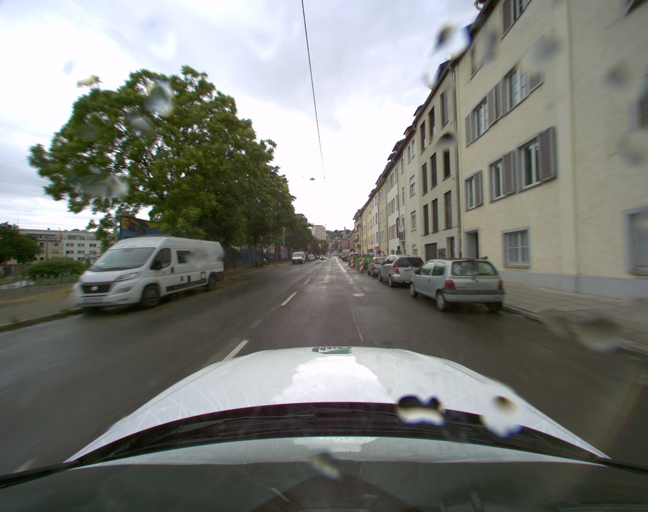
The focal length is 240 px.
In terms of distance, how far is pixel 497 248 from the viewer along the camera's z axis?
1135cm

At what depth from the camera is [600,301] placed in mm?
6428

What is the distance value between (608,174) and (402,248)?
68.7 feet

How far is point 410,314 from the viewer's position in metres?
6.35

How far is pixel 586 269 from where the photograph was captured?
738cm

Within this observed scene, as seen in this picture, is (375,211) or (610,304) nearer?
(610,304)

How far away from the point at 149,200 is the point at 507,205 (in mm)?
16682

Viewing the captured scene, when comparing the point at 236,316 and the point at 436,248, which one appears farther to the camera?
the point at 436,248

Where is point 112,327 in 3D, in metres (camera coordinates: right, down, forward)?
(-5.16, 1.73, 5.80)

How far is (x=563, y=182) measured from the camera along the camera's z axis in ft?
26.1

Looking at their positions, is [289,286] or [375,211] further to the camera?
[375,211]

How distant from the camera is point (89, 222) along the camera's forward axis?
50.3ft

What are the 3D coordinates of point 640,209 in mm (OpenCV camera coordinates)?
(7729, -1102, 6006)

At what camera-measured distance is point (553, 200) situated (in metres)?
8.36

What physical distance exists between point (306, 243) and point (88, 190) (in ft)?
170

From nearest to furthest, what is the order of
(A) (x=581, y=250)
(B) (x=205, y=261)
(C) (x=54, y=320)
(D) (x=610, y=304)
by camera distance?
(D) (x=610, y=304), (C) (x=54, y=320), (A) (x=581, y=250), (B) (x=205, y=261)

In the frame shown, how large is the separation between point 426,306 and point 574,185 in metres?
6.07

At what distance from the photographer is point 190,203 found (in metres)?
12.9

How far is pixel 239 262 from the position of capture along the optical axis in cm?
2740

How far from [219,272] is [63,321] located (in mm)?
6377

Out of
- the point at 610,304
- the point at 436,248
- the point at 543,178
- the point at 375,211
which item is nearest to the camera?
the point at 610,304

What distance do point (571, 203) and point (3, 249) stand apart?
348 feet

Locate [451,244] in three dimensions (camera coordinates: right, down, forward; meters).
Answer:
(7.94, -0.67, 15.71)
